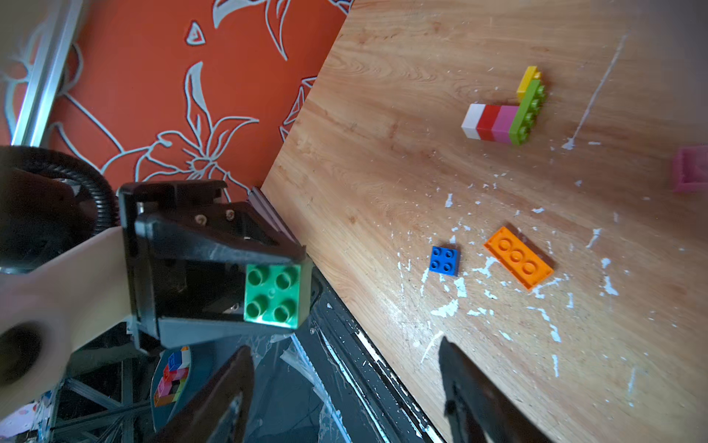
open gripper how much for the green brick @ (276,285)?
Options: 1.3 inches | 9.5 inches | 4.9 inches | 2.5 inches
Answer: 1.3 inches
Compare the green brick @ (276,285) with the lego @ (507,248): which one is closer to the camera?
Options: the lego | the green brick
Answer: the green brick
